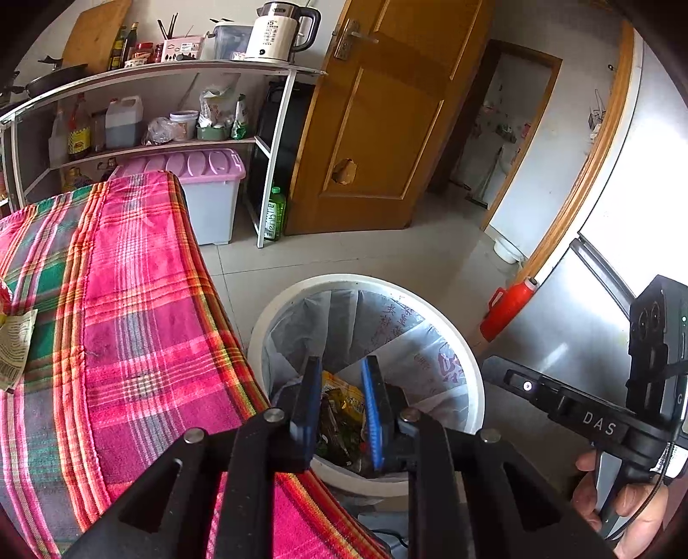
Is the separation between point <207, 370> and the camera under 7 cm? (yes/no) no
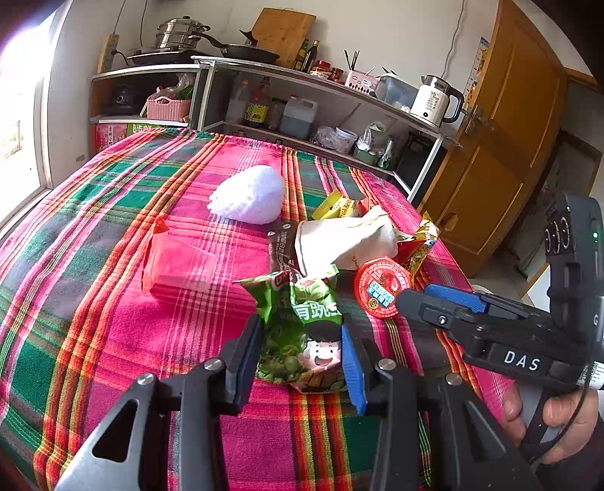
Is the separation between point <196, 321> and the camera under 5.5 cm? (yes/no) no
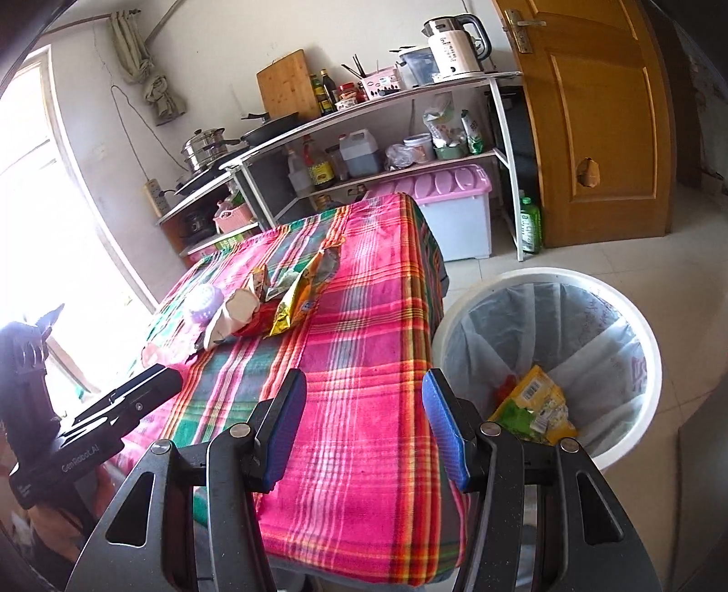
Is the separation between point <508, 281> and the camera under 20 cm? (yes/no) no
